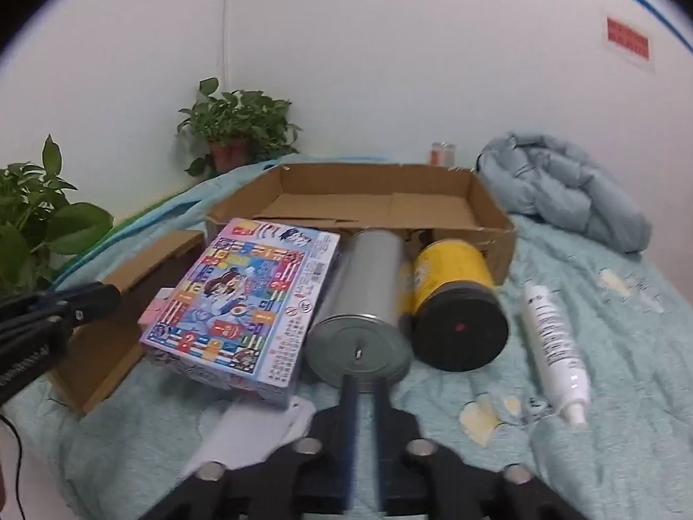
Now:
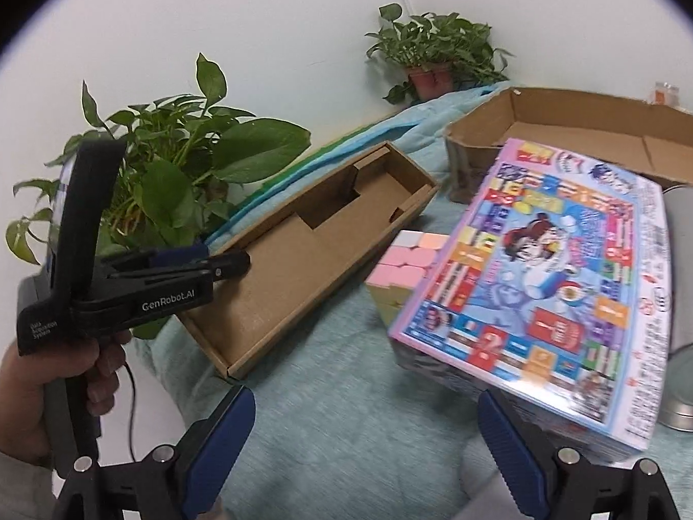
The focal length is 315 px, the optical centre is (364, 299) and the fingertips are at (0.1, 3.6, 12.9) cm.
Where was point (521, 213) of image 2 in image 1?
[221, 269]
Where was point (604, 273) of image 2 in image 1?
[265, 296]
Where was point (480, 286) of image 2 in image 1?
[187, 311]
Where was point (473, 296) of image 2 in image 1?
[183, 317]
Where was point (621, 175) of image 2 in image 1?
[306, 233]
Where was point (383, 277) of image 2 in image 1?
[147, 318]
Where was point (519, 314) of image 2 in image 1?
[205, 324]
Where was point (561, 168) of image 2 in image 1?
[259, 236]
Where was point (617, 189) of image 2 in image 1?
[297, 244]
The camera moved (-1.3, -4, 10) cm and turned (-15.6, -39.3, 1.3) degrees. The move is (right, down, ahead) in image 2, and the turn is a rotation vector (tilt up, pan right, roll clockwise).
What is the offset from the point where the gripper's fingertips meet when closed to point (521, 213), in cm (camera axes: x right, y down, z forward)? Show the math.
In image 1: (221, 269)
Lens distortion: too large to triangulate
Depth ≈ 14.6 cm
Right of the camera ≈ 8.2 cm
Down from the camera ≈ -4.5 cm
From the fingertips = (right, down, depth) - fingertips = (8.2, -4.5, 14.6) - (0.1, 3.6, 12.9) = (8.1, -8.1, 1.7) cm
Between the fingers? no
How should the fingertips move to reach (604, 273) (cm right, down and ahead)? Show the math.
In image 1: (265, 296)
Lens distortion: too large to triangulate
Depth ≈ 11.4 cm
Right of the camera ≈ 11.1 cm
Down from the camera ≈ -1.2 cm
From the fingertips = (right, down, depth) - fingertips = (11.1, -1.2, 11.4) - (0.1, 3.6, 12.9) = (11.0, -4.8, -1.5) cm
Between the fingers? no
